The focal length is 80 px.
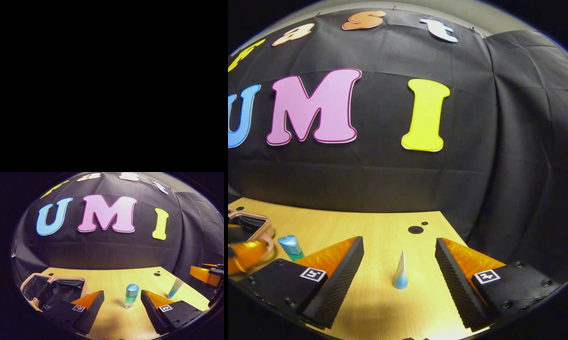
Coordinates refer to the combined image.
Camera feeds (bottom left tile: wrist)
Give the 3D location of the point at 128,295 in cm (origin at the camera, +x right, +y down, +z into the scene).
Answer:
(4.5, 13.6, 19.4)

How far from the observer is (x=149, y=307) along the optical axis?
0.238 ft

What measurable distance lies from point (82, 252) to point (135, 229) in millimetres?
384

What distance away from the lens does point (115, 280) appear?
1.426 ft

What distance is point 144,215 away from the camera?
403 millimetres

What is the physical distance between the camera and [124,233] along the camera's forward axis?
1.458 feet

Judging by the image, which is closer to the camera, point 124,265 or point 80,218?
point 80,218

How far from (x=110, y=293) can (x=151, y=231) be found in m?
0.521

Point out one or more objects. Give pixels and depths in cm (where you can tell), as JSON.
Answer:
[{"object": "glass bottle", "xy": [131, 295]}, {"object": "small suitcase", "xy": [43, 282]}, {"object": "wooden table", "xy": [113, 277], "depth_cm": 46.8}, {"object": "slim blue-tipped tube", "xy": [174, 287], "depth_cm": 21.2}]

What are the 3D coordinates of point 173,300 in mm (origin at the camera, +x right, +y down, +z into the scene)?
(327, 281, 228)

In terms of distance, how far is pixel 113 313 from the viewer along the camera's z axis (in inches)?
8.25

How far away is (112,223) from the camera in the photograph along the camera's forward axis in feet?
1.359

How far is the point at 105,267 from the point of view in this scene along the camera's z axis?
53.5cm

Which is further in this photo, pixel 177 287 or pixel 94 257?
pixel 94 257

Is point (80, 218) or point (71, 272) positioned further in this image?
point (71, 272)

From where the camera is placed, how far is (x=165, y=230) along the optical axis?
1.508 ft

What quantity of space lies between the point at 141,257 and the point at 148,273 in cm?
15.5

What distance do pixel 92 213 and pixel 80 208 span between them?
104 mm
